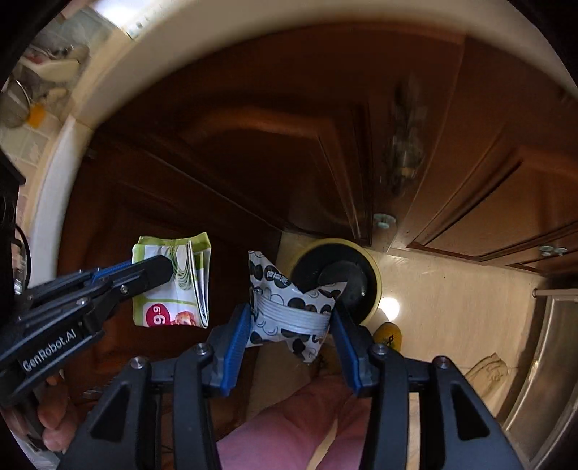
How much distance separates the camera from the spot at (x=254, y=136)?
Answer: roughly 19.1 centimeters
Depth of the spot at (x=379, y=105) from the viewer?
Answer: roughly 10.8 centimeters
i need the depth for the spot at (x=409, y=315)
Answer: roughly 62.7 centimeters
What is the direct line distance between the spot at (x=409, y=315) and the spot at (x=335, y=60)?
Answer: roughly 73.0 centimeters
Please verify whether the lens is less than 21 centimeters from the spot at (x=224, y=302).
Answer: no
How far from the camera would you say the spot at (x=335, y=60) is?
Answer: roughly 8.3 centimeters
